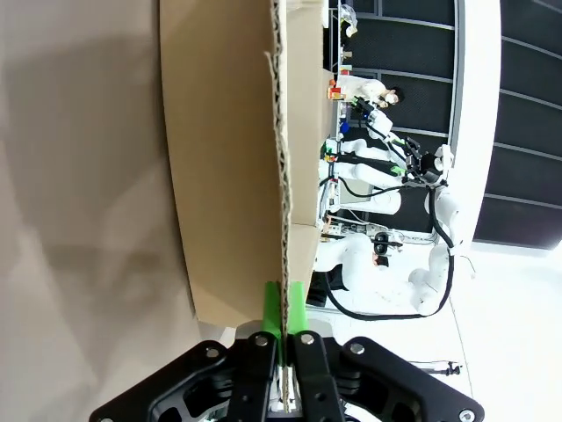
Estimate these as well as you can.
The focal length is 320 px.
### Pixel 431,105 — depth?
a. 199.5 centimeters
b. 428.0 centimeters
b. 428.0 centimeters

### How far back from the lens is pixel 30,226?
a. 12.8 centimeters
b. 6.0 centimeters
a. 12.8 centimeters

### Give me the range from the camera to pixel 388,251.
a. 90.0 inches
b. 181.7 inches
a. 90.0 inches

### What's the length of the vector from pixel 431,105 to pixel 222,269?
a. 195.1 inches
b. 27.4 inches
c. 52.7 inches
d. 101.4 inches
a. 195.1 inches

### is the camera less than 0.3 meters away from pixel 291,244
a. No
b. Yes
a. No

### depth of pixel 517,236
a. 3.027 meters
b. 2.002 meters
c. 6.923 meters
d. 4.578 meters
d. 4.578 meters

